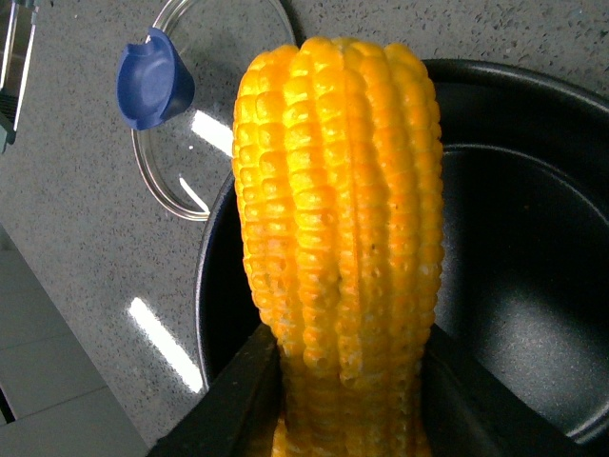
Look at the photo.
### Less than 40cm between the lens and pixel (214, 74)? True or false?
true

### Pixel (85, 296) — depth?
about 39.0cm

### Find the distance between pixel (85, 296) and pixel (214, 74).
about 27.2cm

